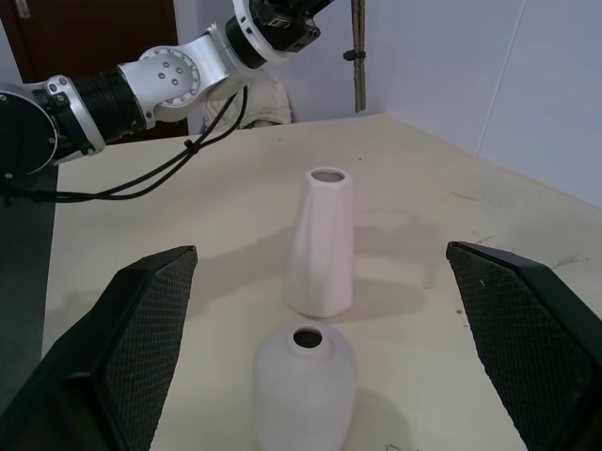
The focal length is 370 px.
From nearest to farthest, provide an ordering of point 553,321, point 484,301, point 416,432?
point 553,321, point 484,301, point 416,432

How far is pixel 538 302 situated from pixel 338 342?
186 millimetres

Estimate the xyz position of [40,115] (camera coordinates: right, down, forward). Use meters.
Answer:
(-0.184, -0.079, 0.265)

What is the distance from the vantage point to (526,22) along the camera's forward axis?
2.160 feet

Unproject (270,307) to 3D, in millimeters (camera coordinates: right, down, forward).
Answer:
(-26, 87, 389)

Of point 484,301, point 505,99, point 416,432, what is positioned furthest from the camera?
point 505,99

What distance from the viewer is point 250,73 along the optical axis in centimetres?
36.0

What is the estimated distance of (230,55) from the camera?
338mm

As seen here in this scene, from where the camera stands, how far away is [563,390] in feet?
0.199

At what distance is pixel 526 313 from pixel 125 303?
0.074m

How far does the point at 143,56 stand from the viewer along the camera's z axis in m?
0.323

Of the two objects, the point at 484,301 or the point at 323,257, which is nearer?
the point at 484,301

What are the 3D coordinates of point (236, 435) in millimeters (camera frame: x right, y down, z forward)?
(-44, 156, 273)

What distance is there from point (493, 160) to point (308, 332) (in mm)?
702

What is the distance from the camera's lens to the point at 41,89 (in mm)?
279

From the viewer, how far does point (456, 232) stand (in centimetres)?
52.7

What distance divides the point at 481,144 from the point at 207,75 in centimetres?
66.1

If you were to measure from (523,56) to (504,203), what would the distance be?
290 mm

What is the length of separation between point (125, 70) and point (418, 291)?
365 mm

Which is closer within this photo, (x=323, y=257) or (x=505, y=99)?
(x=323, y=257)

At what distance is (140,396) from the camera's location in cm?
6.6

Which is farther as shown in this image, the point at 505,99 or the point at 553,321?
the point at 505,99

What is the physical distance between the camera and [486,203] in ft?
2.012
